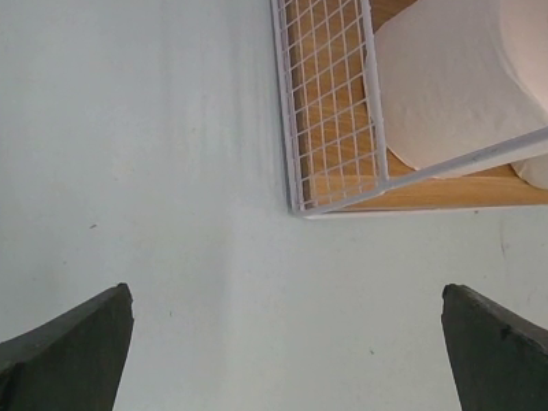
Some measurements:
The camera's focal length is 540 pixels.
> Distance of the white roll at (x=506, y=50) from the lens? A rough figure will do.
24 cm
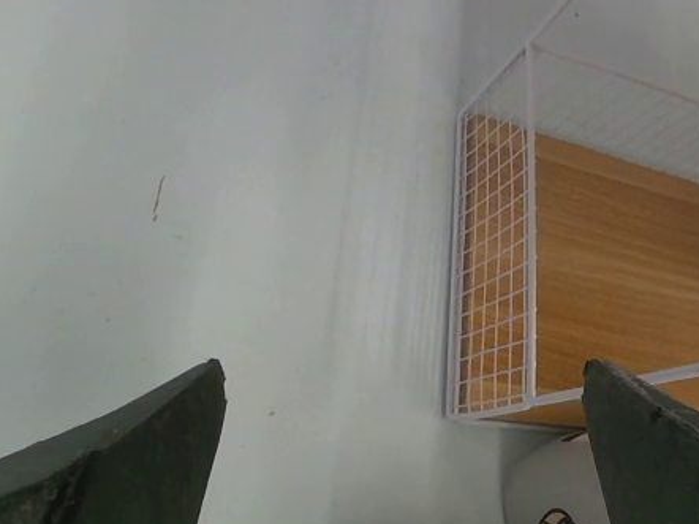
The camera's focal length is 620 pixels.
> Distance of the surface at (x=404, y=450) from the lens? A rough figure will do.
33 cm
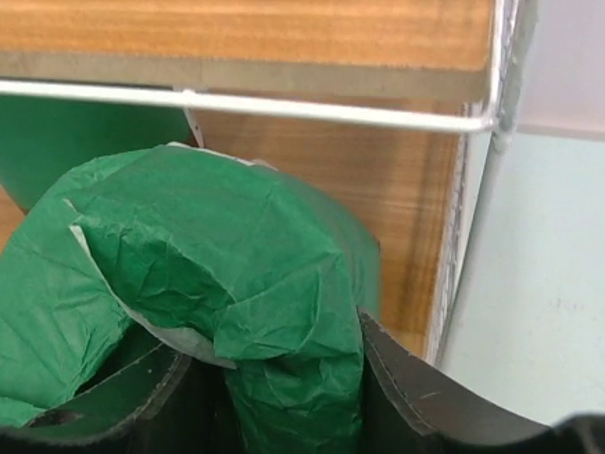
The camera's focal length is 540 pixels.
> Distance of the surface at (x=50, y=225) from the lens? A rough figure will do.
13 cm
